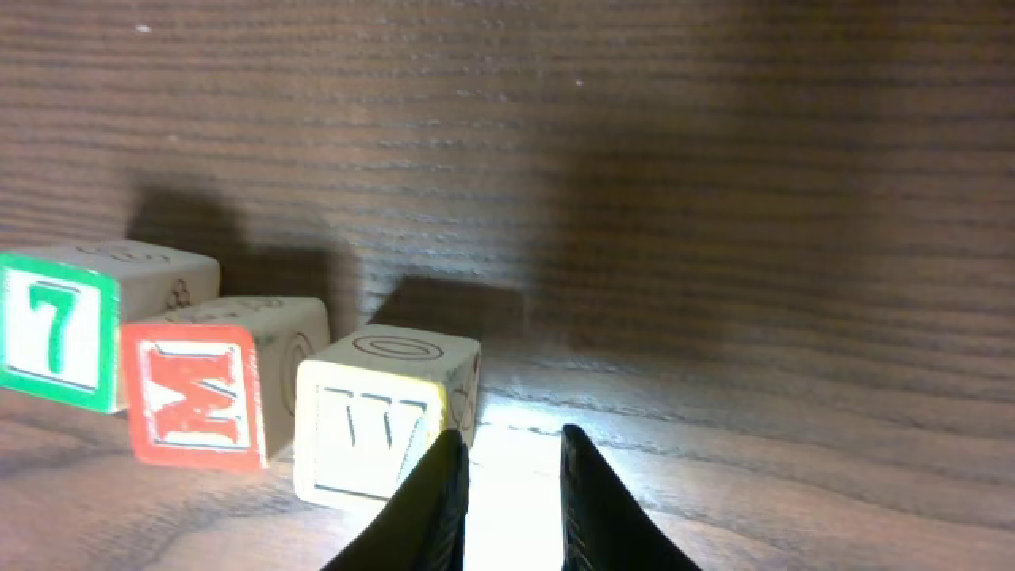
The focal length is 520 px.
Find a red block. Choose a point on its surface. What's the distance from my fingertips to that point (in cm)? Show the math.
Where the fingertips would meet: pixel (501, 472), depth ≈ 9.5 cm
Red block: pixel (187, 371), depth ≈ 10.2 cm
Ahead = object depth − fingertip depth = 10.2 − 9.5 = 0.7 cm
Right of the fingertips ≈ -6.3 cm
Down from the fingertips ≈ -1.7 cm
Total distance = √(ahead² + right² + down²) = √(0.7² + (-6.3)² + (-1.7)²) = 6.6 cm
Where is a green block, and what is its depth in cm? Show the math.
Location: (57, 295)
Opposite edges: (59, 264), (59, 402)
Size in the image = 402 − 264 = 138 px
Real size ≈ 2.9 cm
Distance = focal length × real size ÷ size in the image = 520 × 2.9 ÷ 138 = 10.9 cm
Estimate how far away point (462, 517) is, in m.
0.089
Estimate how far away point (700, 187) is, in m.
0.110
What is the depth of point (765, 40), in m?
0.103
